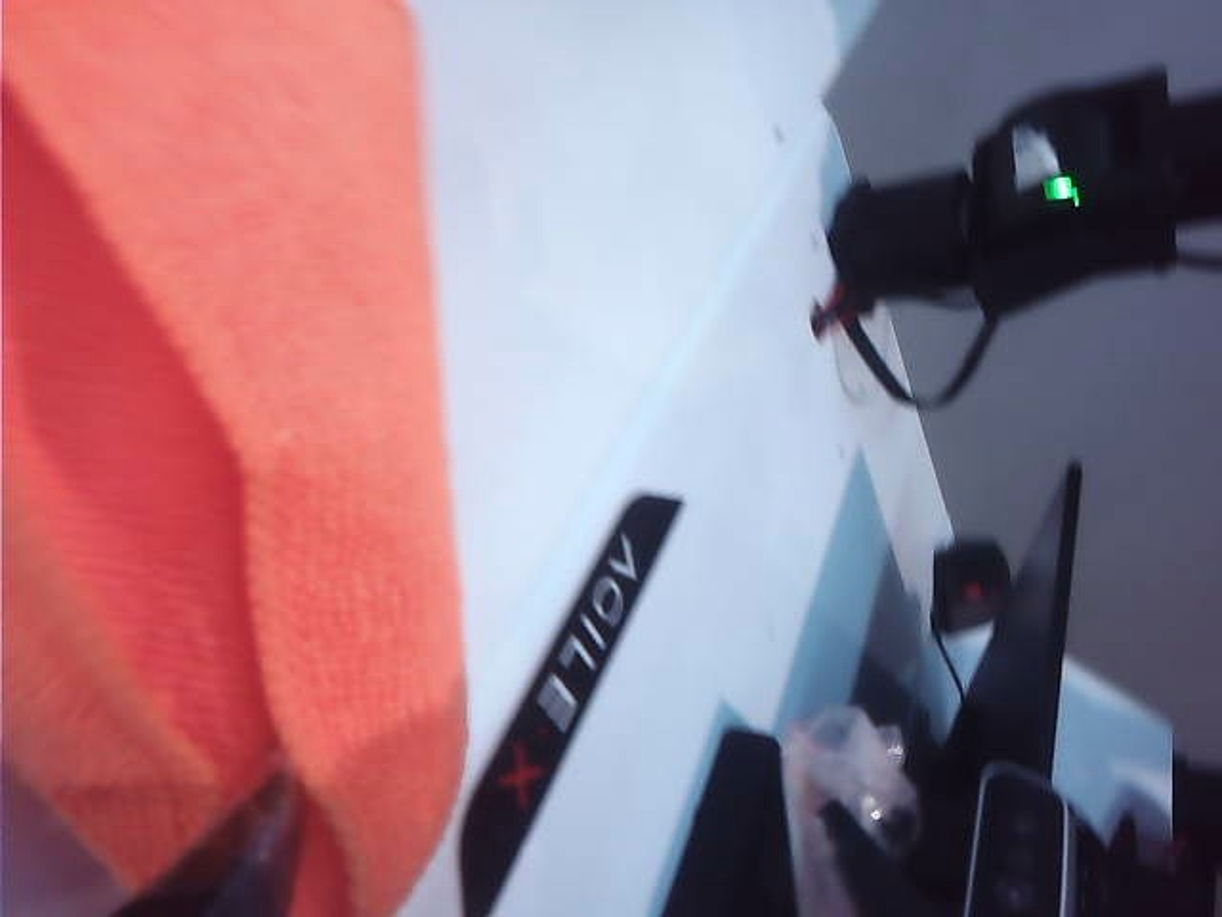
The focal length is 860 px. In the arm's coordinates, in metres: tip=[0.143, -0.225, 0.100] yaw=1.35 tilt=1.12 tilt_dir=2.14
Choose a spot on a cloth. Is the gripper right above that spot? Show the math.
Cloth: at (212, 440)
Going straight down, the gripper lands at: (311, 767)
Gap right in the image ≈ -0.014 m
Gap up in the image ≈ 0.043 m
Image right, in the arm's axes = (cos(yaw), sin(yaw)) = (cos(1.35), sin(1.35)) = (0.219, 0.976)
Image up, in the arm's axes = (-sin(yaw), cos(yaw)) = (-0.976, 0.219)
Move = gap right · image right + gap up · image up = -0.014 · (0.219, 0.976) + 0.043 · (-0.976, 0.219) = (-0.045, -0.004) m
Goal = tip + move = (0.143, -0.225) + (-0.045, -0.004) = (0.098, -0.229) m
Distance to move = √((-0.045)² + (-0.004)²) = 0.045 m
Lined up (within 0.02 m)? 0.045 ≥ 0.02, so no
